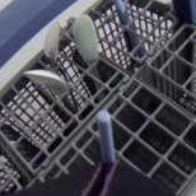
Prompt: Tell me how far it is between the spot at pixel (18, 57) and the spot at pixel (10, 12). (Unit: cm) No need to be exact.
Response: 30 cm.

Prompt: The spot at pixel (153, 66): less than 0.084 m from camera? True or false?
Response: False.

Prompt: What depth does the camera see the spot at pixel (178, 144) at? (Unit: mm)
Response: 158 mm.

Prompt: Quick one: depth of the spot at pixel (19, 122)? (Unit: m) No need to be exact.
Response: 0.19 m.

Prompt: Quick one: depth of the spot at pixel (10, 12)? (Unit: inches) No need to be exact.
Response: 4 in.

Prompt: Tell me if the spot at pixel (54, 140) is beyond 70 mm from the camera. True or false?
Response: True.

